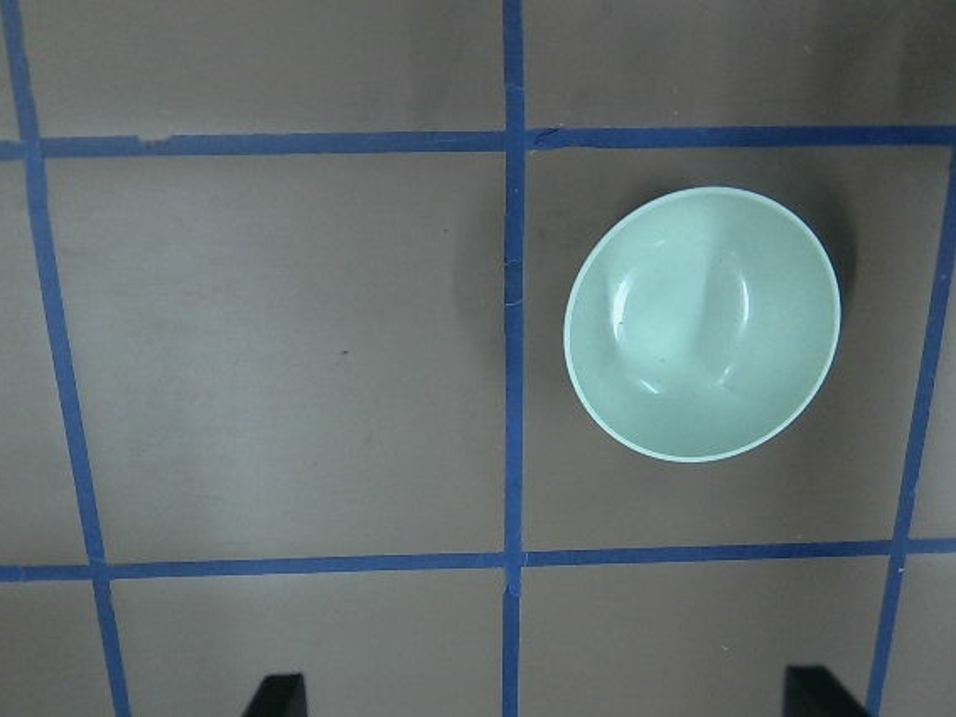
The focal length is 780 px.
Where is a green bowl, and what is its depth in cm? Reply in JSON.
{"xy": [702, 316], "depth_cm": 43.0}
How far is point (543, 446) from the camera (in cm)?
45.5
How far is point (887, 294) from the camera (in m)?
0.436
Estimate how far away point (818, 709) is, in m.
0.129
